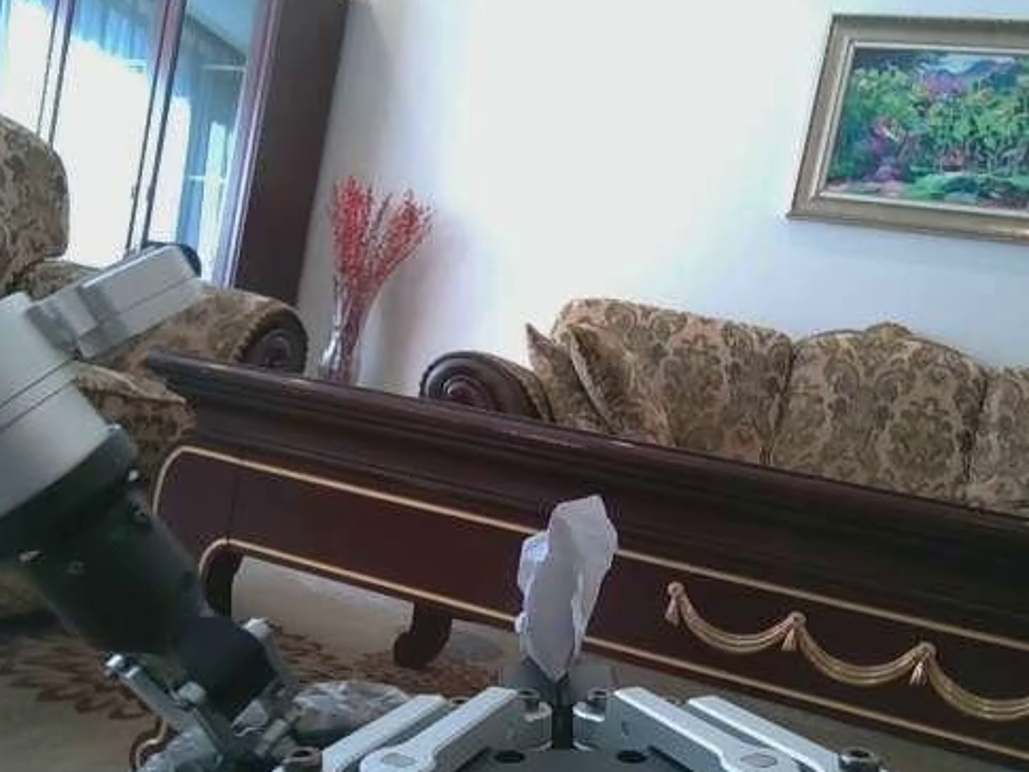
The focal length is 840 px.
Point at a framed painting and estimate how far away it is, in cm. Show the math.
Pixel: (951, 121)
Edges: (938, 232), (961, 19)
Span in pixels = sqrt((961 - 938)**2 + (232 - 19)**2) = 214 px
True span ~ 65.7 cm
Depth = focal length * true span / span in pixels = 840 * 65.7 / 214 = 257.9 cm
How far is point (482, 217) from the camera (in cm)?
307.0
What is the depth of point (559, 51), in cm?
297.5
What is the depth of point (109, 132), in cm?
314.1
